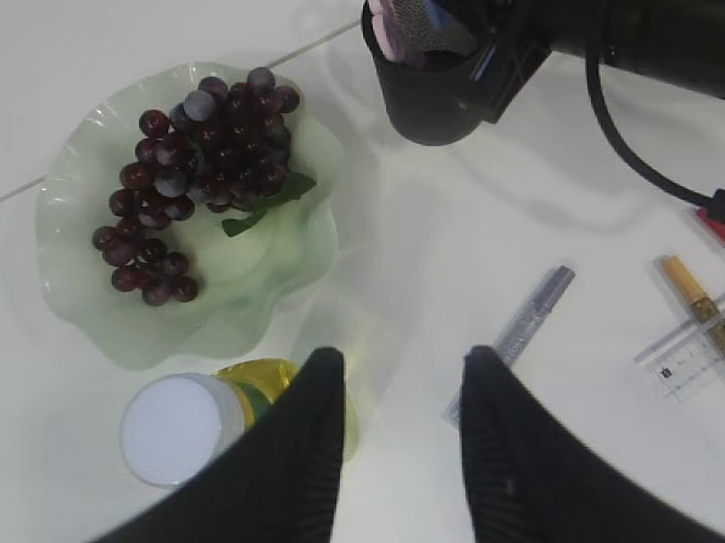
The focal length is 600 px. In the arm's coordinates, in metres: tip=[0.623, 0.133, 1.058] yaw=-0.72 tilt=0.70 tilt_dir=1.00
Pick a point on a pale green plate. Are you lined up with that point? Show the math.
Pale green plate: pixel (245, 272)
Spot straight below the gripper: (450, 416)
Offset right in the picture ≈ -0.148 m
Offset up in the picture ≈ 0.100 m
Picture right, in the arm's axes = (cos(yaw), sin(yaw)) = (cos(-0.72), sin(-0.72)) = (0.752, -0.659)
Picture up, in the arm's axes = (-sin(yaw), cos(yaw)) = (0.659, 0.752)
Move = offset right · picture right + offset up · picture up = -0.148 · (0.752, -0.659) + 0.100 · (0.659, 0.752) = (-0.045, 0.173) m
Target = tip + move = (0.623, 0.133) + (-0.045, 0.173) = (0.578, 0.306) m
Distance to move = √((-0.045)² + 0.173²) = 0.179 m
Lined up (within 0.02 m)? 0.179 ≥ 0.02, so no
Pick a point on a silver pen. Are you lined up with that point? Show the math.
Silver pen: pixel (526, 323)
Spot straight below the gripper: (450, 416)
Offset right in the picture ≈ 0.053 m
Offset up in the picture ≈ 0.060 m
Picture right, in the arm's axes = (cos(yaw), sin(yaw)) = (cos(-0.72), sin(-0.72)) = (0.752, -0.659)
Picture up, in the arm's axes = (-sin(yaw), cos(yaw)) = (0.659, 0.752)
Move = offset right · picture right + offset up · picture up = 0.053 · (0.752, -0.659) + 0.060 · (0.659, 0.752) = (0.079, 0.010) m
Target = tip + move = (0.623, 0.133) + (0.079, 0.010) = (0.702, 0.143) m
Distance to move = √(0.079² + 0.010²) = 0.080 m
Lined up (within 0.02 m)? 0.080 ≥ 0.02, so no
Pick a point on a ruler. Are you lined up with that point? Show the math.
Ruler: pixel (684, 360)
Spot straight below the gripper: (450, 416)
Offset right in the picture ≈ 0.151 m
Offset up in the picture ≈ 0.035 m
Picture right, in the arm's axes = (cos(yaw), sin(yaw)) = (cos(-0.72), sin(-0.72)) = (0.752, -0.659)
Picture up, in the arm's axes = (-sin(yaw), cos(yaw)) = (0.659, 0.752)
Move = offset right · picture right + offset up · picture up = 0.151 · (0.752, -0.659) + 0.035 · (0.659, 0.752) = (0.137, -0.073) m
Target = tip + move = (0.623, 0.133) + (0.137, -0.073) = (0.760, 0.060) m
Distance to move = √(0.137² + (-0.073)²) = 0.155 m
Lined up (within 0.02 m)? 0.155 ≥ 0.02, so no
